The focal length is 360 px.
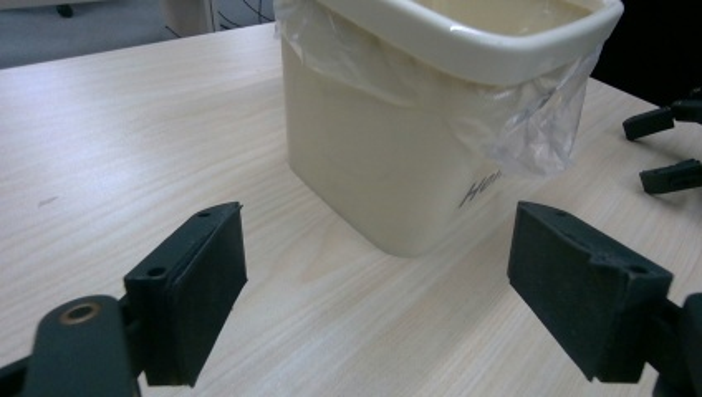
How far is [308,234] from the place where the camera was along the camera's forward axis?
0.245m

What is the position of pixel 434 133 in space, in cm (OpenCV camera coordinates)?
(3.9, -3.0, 16.7)

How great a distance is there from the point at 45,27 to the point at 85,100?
209.5cm

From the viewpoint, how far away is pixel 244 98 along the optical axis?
355 millimetres

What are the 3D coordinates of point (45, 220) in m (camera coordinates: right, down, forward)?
(-0.193, 0.014, 0.225)

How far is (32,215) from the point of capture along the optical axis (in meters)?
0.227

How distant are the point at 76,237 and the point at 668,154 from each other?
1.774 ft

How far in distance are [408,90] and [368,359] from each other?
139 millimetres

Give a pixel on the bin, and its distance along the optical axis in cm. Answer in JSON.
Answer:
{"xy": [398, 156], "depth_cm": 18.9}

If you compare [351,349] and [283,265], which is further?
[283,265]

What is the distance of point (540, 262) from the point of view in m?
0.084

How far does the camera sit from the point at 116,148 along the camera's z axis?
28.0 cm

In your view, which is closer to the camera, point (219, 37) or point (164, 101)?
point (164, 101)

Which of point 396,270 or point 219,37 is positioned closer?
point 396,270

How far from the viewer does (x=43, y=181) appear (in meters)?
0.248

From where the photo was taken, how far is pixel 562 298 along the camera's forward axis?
7.8 cm

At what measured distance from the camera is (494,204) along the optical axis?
290mm

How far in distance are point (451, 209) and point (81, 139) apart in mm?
286
